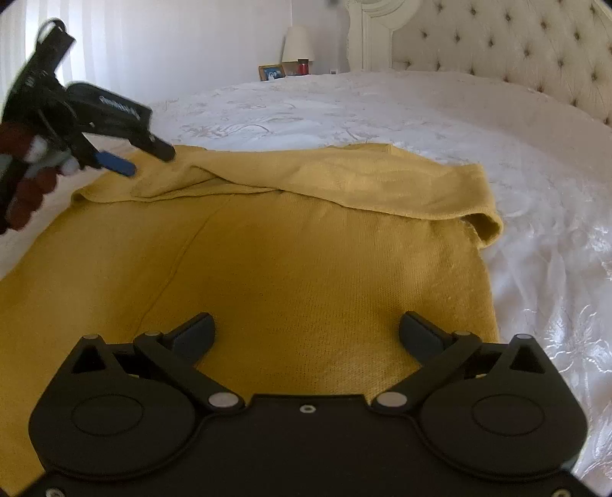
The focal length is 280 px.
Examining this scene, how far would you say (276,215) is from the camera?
0.197 meters

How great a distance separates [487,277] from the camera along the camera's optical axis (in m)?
0.145

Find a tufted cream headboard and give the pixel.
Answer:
(516,42)

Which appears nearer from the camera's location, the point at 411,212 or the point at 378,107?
the point at 411,212

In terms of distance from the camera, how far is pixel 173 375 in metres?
0.065

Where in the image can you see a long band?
(344,180)

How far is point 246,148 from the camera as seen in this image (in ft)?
1.064

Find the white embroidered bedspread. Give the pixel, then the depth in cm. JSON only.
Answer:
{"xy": [383, 111], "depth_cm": 50.4}

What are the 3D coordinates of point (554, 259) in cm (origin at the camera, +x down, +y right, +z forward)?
(0.1, 17.7, 15.2)

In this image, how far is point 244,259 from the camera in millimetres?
166

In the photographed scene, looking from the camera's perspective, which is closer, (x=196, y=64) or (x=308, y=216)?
(x=308, y=216)

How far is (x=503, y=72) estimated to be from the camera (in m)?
0.734

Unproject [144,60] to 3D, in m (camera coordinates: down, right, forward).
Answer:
(-0.974, -0.836, 0.963)

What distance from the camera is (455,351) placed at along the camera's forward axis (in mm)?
77

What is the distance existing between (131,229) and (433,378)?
22.5cm

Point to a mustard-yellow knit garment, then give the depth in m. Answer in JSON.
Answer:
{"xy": [306, 260], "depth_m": 0.165}

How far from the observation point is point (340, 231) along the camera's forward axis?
0.183m

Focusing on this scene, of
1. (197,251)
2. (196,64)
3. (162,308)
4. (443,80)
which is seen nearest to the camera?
(162,308)

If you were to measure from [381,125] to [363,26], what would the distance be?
115.5 cm

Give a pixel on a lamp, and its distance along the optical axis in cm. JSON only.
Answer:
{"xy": [298, 44], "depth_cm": 125.9}

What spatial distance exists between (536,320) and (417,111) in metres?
0.543

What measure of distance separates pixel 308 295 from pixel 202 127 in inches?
16.67
